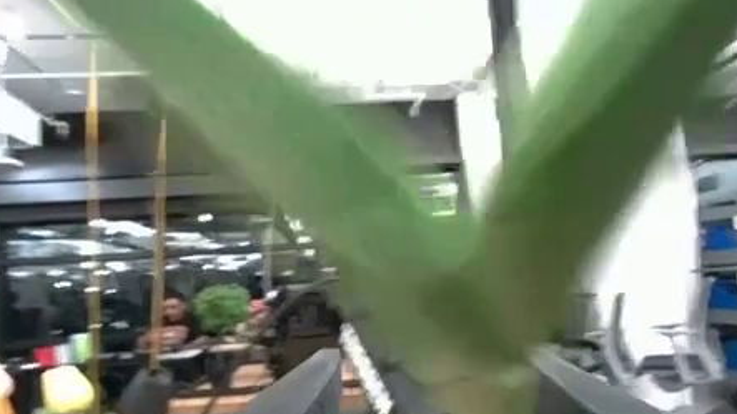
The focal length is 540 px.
1. What distance separates the yellow tulip at column 67, row 386 from the camera?
A: 50.3 cm B: 90.8 cm
A
2. How wide should I open the fingers to get around the yellow tulip at column 67, row 386?
A: 11.3 cm B: 2.8 cm C: 4.4 cm D: 7.1 cm
C
